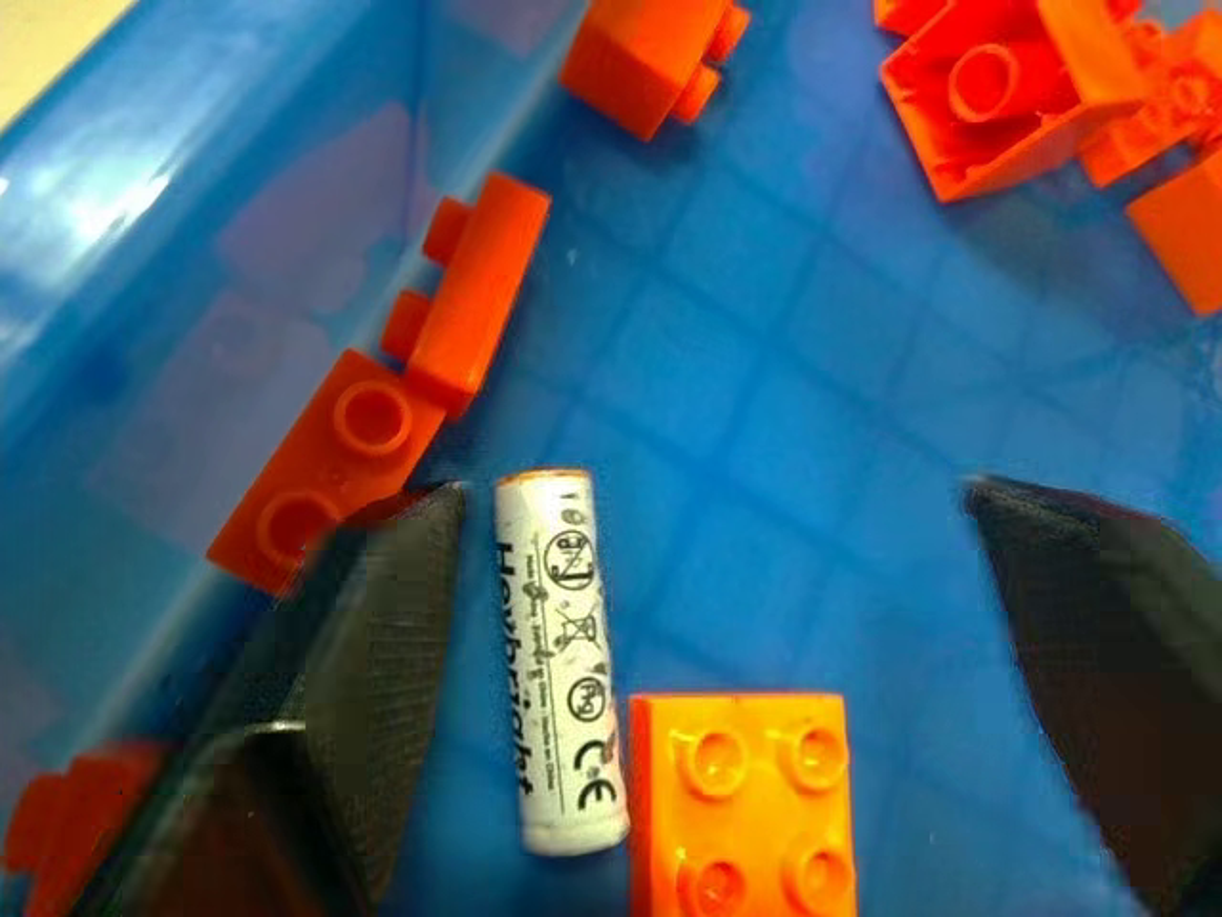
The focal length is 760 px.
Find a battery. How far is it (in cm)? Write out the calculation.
Pixel: (564, 661)
Opposite edges: (541, 468), (577, 854)
Apparent span = sqrt((577 - 541)**2 + (854 - 468)**2) = 388 px
Real span ~ 4.9 cm
Distance = focal length * real span / apparent span = 760 * 4.9 / 388 = 9.6 cm
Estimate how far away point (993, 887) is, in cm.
11.7
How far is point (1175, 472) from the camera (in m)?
0.164
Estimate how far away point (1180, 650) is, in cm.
6.2
